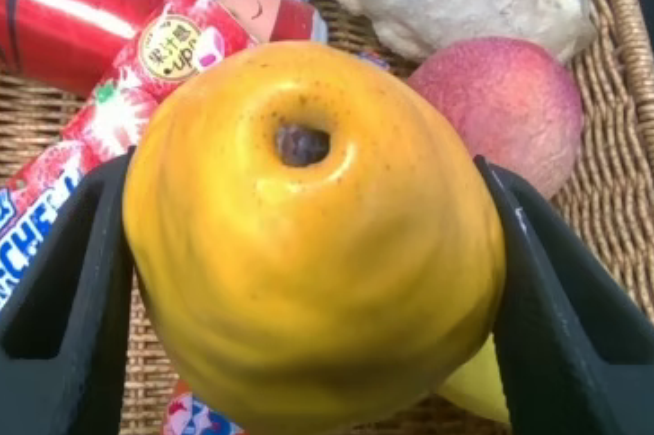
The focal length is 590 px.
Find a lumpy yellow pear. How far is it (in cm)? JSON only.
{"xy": [313, 232], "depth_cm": 7.3}
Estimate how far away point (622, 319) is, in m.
0.089
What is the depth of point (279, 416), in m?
0.095
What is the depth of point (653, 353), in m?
0.083
